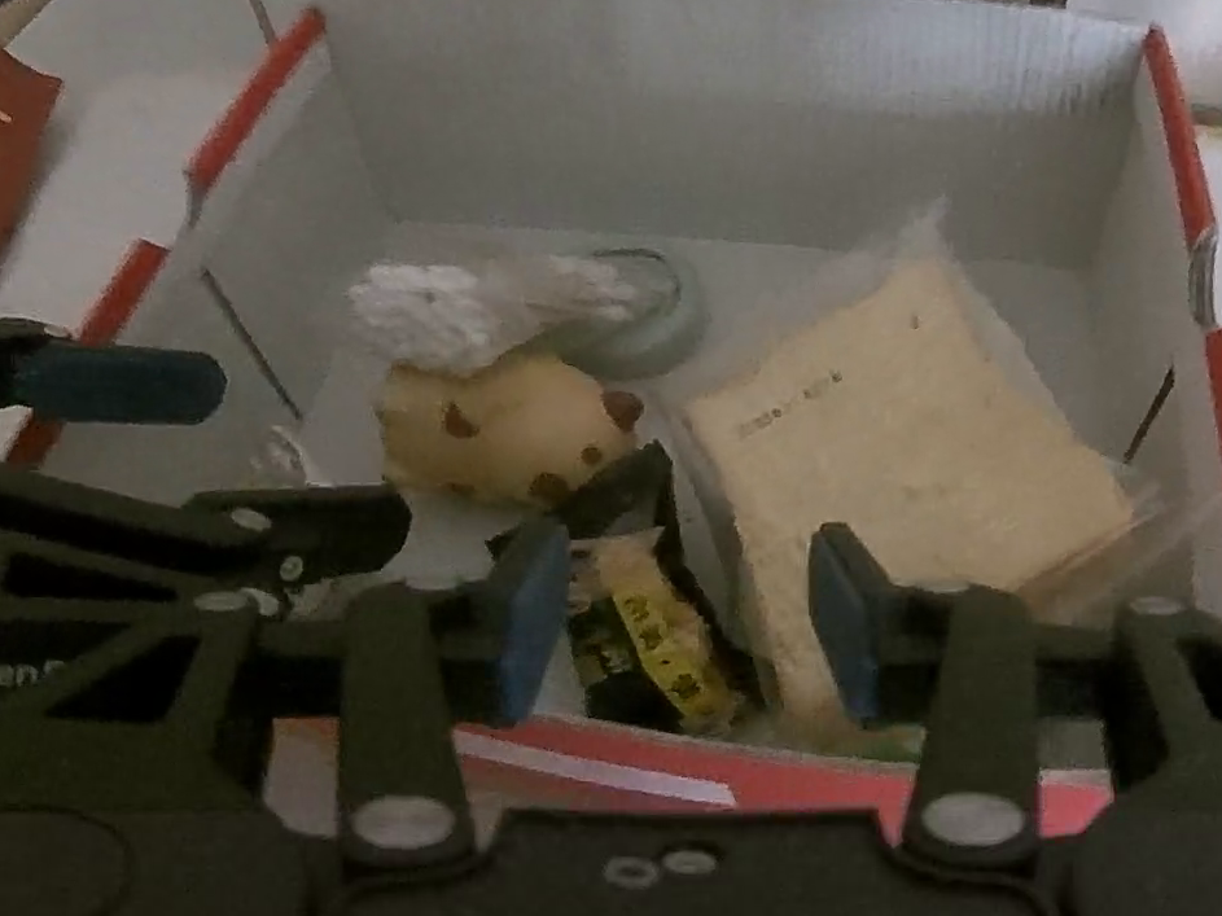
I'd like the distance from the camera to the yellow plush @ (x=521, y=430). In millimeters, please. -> Roughly 265 mm.
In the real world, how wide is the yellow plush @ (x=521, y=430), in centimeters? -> Roughly 4.3 cm.
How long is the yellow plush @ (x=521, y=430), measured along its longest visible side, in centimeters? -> Roughly 7.4 cm.
